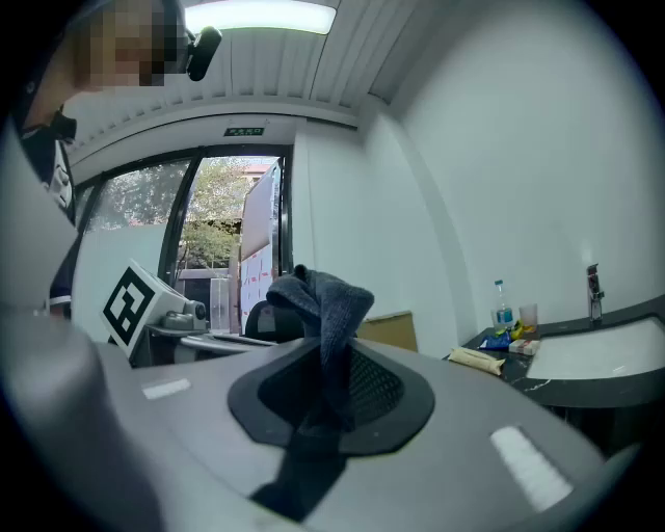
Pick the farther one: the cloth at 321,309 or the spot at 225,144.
the spot at 225,144
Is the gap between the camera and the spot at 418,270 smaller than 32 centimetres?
nope
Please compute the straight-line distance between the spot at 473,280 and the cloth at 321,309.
roughly 89.0 centimetres
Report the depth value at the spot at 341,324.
roughly 9.4 centimetres
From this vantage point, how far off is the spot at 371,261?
roughly 90.1 centimetres
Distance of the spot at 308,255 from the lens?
roughly 81.0 centimetres
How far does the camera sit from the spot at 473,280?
roughly 63.5 centimetres
